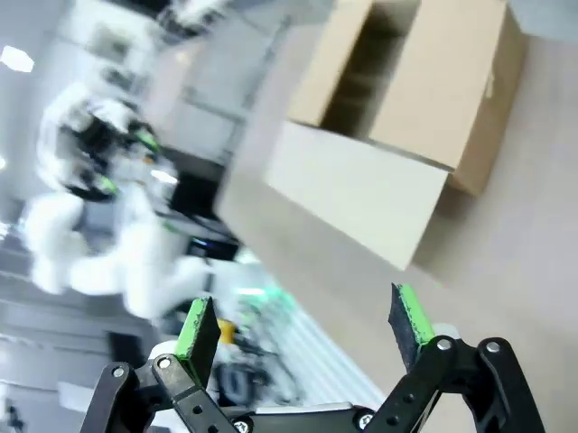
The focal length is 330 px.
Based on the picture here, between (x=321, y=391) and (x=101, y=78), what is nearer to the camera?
(x=321, y=391)

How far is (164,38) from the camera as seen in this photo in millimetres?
4660

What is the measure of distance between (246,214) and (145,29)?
5339mm

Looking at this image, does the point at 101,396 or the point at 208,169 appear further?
the point at 208,169

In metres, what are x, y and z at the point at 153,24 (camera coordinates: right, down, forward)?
(-2.270, -3.340, 4.465)

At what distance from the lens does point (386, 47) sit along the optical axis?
0.556m

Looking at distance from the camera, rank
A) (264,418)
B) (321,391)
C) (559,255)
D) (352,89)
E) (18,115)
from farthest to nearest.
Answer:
1. (18,115)
2. (321,391)
3. (352,89)
4. (559,255)
5. (264,418)

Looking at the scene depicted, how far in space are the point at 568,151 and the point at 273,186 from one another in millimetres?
471

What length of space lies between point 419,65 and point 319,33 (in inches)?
19.05

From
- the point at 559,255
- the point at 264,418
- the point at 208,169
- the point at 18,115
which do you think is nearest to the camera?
the point at 264,418

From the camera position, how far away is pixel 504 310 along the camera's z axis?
1.090ft

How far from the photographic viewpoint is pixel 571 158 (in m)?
0.288

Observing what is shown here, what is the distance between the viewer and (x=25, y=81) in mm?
3318

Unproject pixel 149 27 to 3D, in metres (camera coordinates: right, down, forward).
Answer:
(-2.338, -3.285, 4.448)

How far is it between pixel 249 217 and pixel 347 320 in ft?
1.284

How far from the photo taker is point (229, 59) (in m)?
3.379

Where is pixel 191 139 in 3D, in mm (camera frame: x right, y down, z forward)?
(-1124, -977, 3592)

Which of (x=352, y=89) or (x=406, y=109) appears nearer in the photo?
(x=406, y=109)

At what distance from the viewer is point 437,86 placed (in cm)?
34.1

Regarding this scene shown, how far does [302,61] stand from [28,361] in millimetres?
3299

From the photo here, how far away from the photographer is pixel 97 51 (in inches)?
164.44

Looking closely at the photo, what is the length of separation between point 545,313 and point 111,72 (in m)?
5.882

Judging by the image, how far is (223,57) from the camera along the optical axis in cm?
355.1
